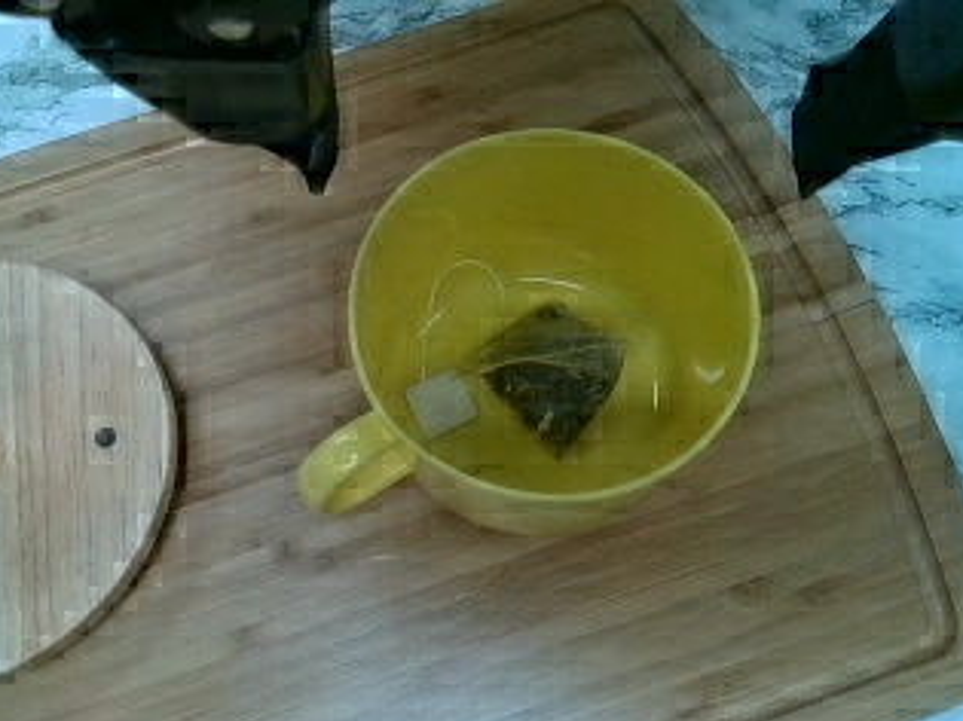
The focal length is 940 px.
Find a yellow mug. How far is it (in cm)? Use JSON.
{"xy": [548, 218], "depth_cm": 30.5}
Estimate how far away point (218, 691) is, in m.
0.299
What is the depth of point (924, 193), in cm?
35.9
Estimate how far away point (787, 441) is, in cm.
31.6
